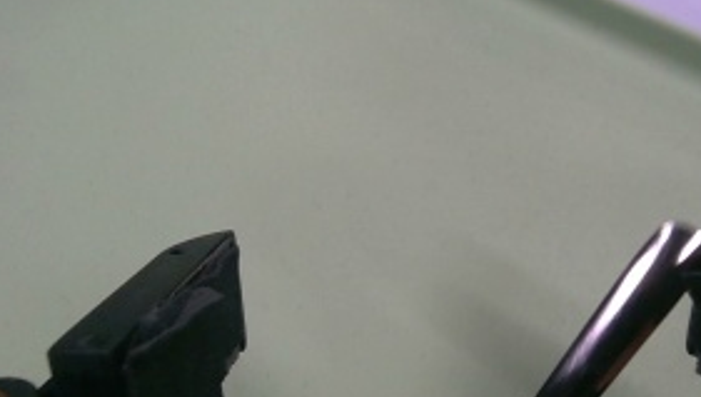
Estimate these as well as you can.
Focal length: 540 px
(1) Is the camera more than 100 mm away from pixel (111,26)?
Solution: yes
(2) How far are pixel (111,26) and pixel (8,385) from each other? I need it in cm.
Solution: around 18.8 cm
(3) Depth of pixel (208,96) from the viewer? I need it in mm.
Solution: around 202 mm
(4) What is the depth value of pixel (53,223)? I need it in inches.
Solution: around 7.7 in
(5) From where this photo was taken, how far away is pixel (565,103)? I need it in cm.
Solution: around 17.0 cm
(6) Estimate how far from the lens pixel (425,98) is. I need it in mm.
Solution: around 182 mm
